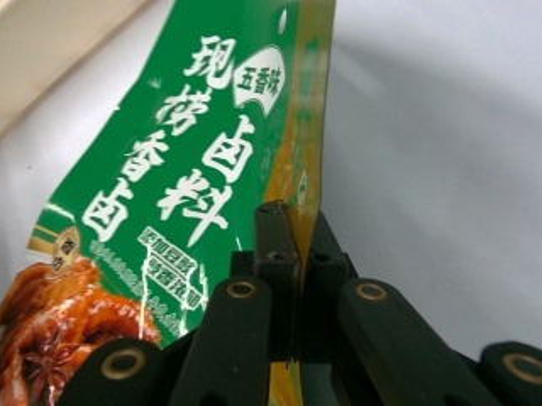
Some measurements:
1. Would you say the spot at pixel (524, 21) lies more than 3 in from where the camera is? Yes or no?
yes
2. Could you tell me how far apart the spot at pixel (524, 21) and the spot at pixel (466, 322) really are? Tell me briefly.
roughly 4.1 in
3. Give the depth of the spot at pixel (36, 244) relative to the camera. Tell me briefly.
Roughly 6.5 in.
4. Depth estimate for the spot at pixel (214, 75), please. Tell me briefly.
It's roughly 6.2 in from the lens.
